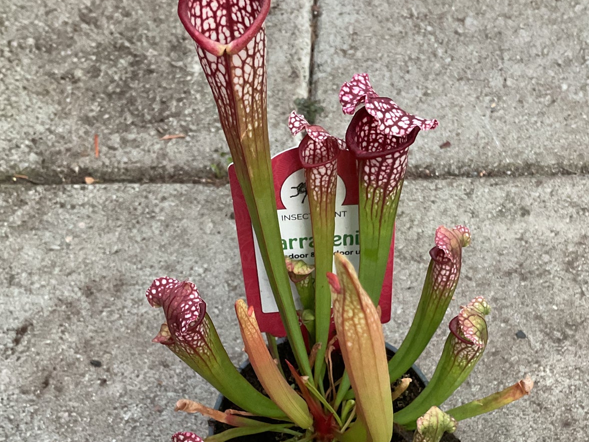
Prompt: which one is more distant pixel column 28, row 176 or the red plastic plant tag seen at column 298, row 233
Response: pixel column 28, row 176

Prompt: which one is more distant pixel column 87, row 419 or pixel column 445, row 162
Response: pixel column 445, row 162

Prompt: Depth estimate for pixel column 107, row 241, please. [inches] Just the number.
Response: 20

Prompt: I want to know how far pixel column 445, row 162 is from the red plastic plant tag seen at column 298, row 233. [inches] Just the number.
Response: 8

